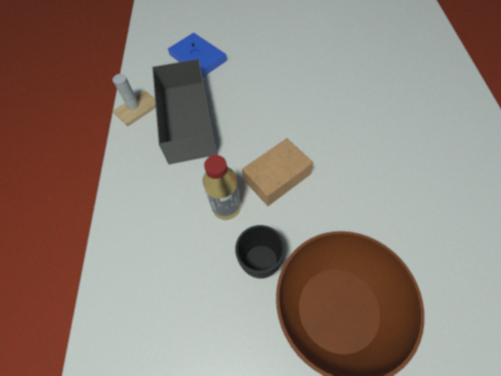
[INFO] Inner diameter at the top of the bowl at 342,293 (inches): 7
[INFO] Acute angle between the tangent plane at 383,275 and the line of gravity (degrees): 28
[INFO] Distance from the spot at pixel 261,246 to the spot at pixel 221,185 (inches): 5
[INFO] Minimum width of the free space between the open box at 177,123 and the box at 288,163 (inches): 3
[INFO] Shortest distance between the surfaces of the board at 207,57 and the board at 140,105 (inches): 4
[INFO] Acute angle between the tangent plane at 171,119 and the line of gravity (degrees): 90
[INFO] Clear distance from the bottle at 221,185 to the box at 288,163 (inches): 1
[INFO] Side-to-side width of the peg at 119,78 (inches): 1
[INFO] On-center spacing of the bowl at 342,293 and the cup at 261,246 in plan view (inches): 5
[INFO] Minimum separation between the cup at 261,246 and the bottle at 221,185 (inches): 2
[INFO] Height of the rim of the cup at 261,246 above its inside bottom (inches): 2
